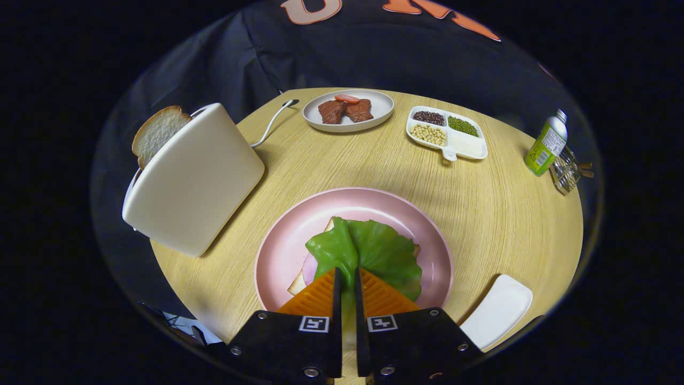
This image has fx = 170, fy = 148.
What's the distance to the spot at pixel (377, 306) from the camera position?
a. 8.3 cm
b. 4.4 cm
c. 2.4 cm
a
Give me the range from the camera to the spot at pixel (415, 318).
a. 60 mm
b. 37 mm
a
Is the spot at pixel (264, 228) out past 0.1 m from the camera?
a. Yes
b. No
a
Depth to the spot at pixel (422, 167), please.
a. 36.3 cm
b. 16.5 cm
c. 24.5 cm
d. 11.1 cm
c
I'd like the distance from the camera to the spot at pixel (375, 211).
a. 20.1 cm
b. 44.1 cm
a
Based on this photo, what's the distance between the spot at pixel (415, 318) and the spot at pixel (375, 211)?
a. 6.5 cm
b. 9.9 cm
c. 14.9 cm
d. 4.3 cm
c
